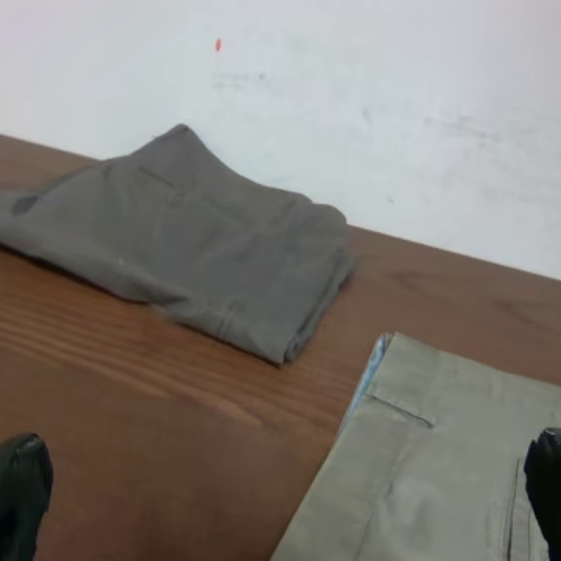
left or right for the cloth near (204, 243)

Left.

Teleop check — nudging the hand 20 cm forward, would it still be short of the cloth near (204, 243)?

yes

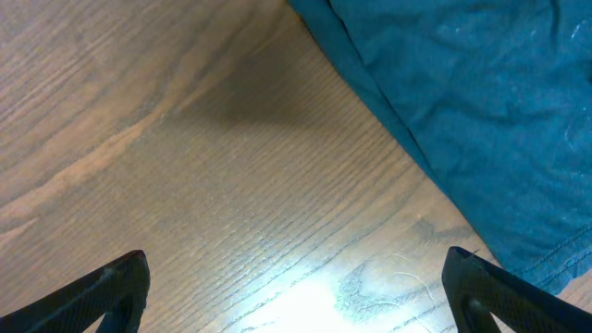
left or right for the navy garment near (467, 69)

Right.

Teleop check — nudging the hand 20 cm forward, would it still be short of the navy garment near (467, 69)?

no

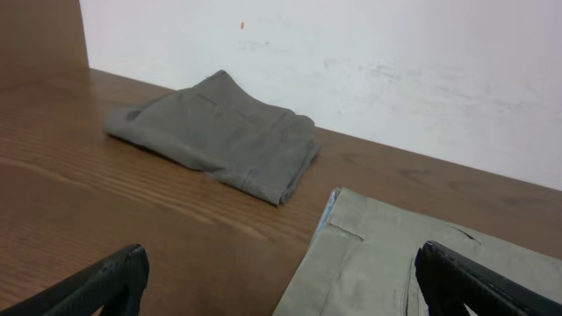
left or right for the cloth near (234, 137)

Left.

Teleop check — nudging the hand 40 cm forward, would it still be short of the cloth near (234, 137)?

no

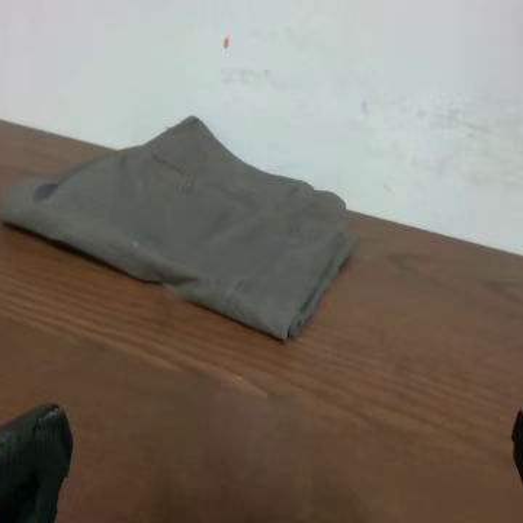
left or right for the cloth near (218, 230)

Left.

Teleop check — nudging the hand 17 cm forward, would it still be short of the cloth near (218, 230)?

yes

